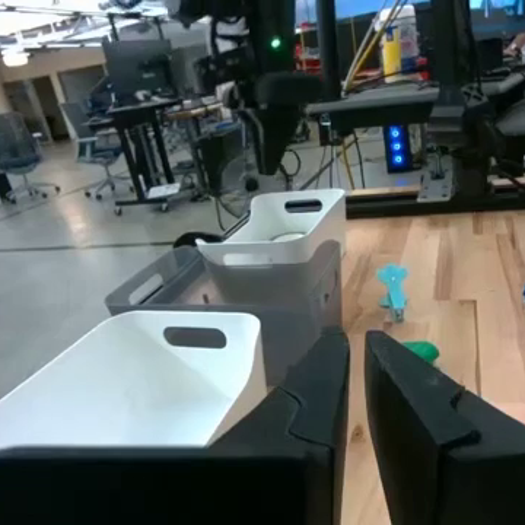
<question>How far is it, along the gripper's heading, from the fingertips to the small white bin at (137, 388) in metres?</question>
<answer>0.26 meters</answer>
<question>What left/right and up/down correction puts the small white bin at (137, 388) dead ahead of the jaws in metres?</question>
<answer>0.17 meters to the left, 0.19 meters down</answer>
